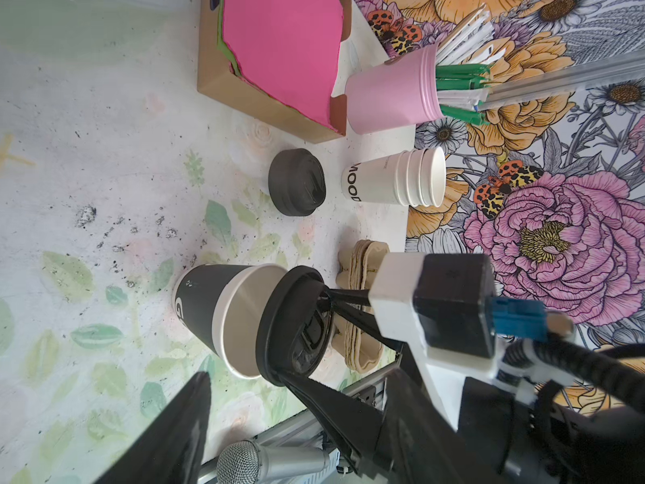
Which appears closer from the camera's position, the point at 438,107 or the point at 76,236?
the point at 76,236

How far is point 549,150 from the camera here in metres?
0.723

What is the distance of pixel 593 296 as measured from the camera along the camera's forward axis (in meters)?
0.651

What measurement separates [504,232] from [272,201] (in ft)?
2.196

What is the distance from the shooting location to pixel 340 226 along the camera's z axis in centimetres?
51.6

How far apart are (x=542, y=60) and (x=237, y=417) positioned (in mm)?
935

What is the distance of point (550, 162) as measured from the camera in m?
0.719

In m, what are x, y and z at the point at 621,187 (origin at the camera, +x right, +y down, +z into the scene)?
(0.650, -0.112, 0.646)

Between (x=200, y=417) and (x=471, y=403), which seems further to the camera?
(x=471, y=403)

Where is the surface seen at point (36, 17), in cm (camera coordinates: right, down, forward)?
(-20.5, -15.0, 17.3)

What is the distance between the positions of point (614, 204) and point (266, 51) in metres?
0.796

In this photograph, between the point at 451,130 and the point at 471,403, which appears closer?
the point at 471,403

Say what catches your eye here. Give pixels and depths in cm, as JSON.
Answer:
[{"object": "round black lid", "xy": [295, 323], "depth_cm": 19.4}, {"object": "brown cardboard tray", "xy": [258, 105], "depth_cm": 30.3}, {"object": "paper cup", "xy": [211, 310], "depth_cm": 20.5}]

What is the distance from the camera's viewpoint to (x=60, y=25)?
7.23 inches

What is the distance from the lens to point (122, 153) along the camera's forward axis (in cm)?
22.2

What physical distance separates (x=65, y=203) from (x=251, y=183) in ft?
0.608

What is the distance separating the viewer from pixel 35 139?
0.177 meters

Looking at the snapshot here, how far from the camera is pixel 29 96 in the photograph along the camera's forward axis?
17.3 cm
